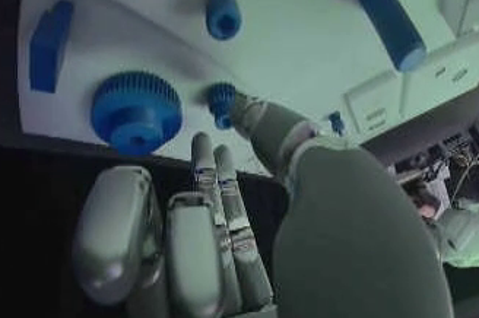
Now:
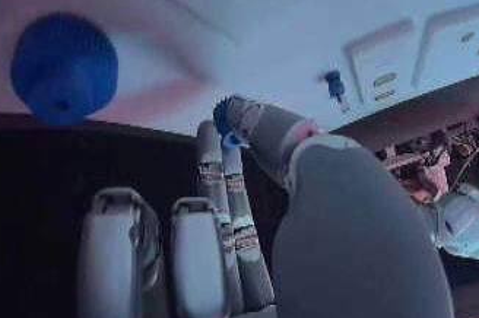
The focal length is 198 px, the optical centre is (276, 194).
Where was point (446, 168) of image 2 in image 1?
[445, 181]
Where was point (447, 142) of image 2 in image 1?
[445, 155]
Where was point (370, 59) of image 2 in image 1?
[363, 101]
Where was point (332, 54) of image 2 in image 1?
[333, 100]
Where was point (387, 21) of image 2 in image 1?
[374, 73]
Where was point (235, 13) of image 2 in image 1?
[269, 82]
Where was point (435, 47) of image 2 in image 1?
[415, 84]
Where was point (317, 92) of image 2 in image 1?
[322, 128]
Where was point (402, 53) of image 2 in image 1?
[388, 93]
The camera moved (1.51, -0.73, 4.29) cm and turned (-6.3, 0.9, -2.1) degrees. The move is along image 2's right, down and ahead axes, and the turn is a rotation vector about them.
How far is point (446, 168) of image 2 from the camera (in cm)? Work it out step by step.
In image 1: (445, 181)
Lens distortion: too large to triangulate
Estimated depth ≈ 105.1 cm
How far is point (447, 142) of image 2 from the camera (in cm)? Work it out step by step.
In image 1: (445, 155)
Lens distortion: too large to triangulate
Estimated depth ≈ 92.3 cm
